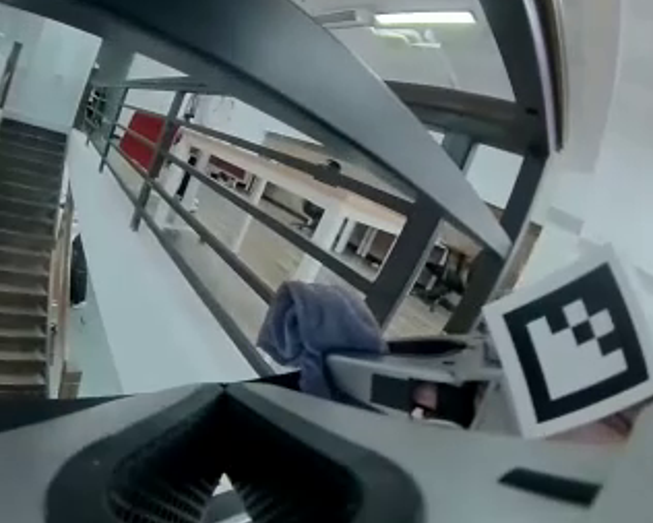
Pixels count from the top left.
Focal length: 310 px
* **point x=381, y=377 z distance from camera:** 19.8 cm
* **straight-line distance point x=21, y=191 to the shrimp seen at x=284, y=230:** shrimp not visible
